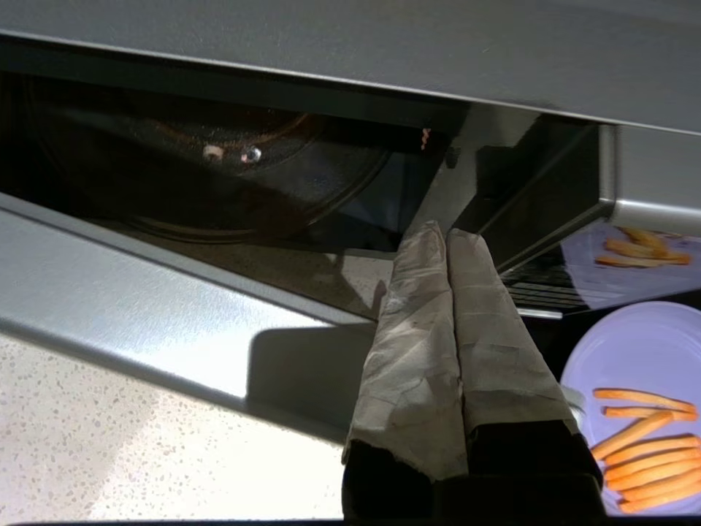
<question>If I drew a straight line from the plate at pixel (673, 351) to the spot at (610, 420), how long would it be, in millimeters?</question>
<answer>Approximately 86 millimeters</answer>
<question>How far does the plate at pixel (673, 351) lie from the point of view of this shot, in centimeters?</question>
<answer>Approximately 40 centimeters</answer>
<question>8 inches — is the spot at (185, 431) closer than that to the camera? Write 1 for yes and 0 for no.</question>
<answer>0</answer>
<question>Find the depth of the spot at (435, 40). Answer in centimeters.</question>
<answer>Approximately 16 centimeters</answer>
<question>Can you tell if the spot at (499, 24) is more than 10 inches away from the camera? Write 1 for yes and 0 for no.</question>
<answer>0</answer>
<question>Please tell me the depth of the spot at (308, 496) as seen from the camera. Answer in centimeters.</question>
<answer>Approximately 39 centimeters</answer>
